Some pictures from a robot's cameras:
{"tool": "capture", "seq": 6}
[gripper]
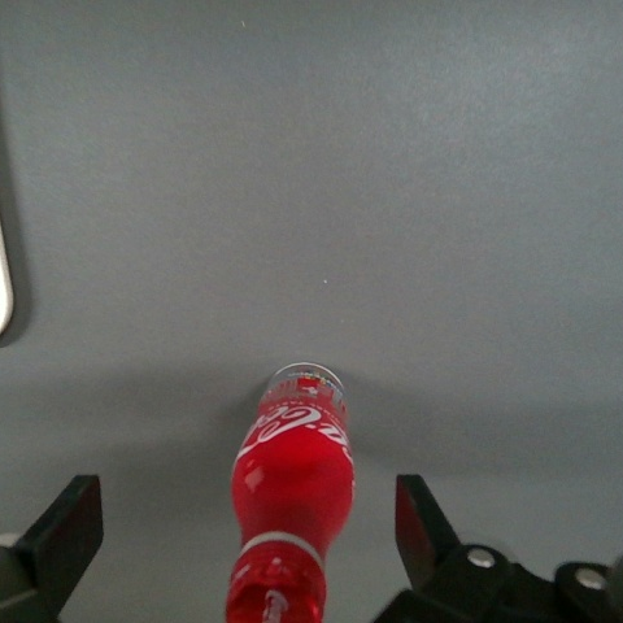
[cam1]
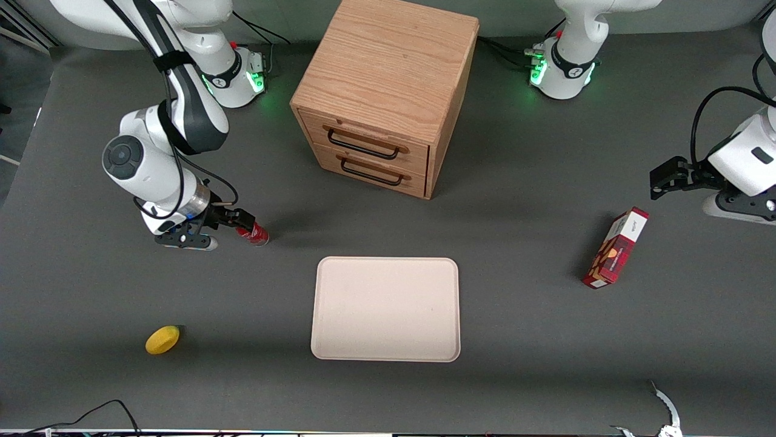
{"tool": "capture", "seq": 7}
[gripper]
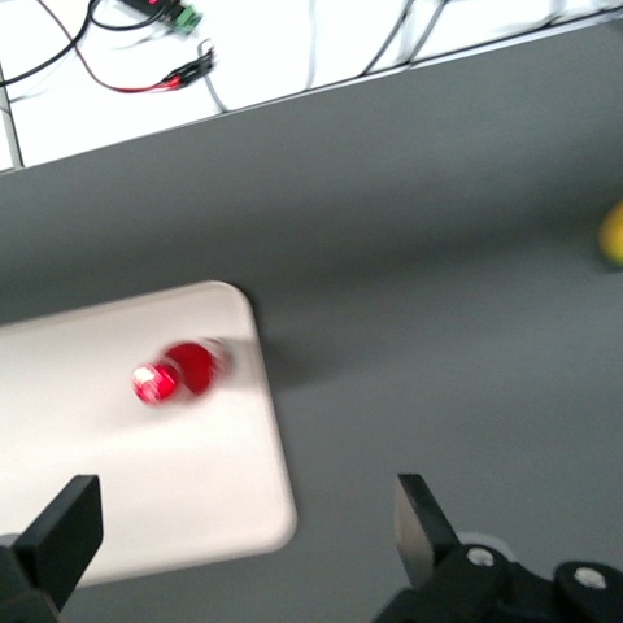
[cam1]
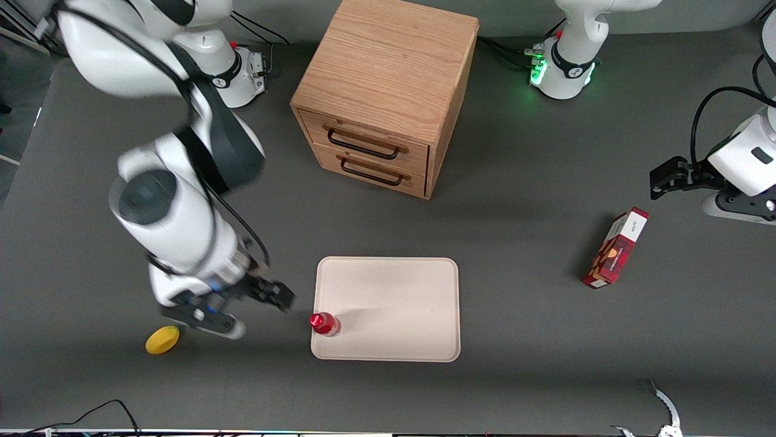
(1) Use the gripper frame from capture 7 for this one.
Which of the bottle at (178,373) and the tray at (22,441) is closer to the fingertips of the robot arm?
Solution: bottle
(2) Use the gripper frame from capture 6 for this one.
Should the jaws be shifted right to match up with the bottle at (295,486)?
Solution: yes
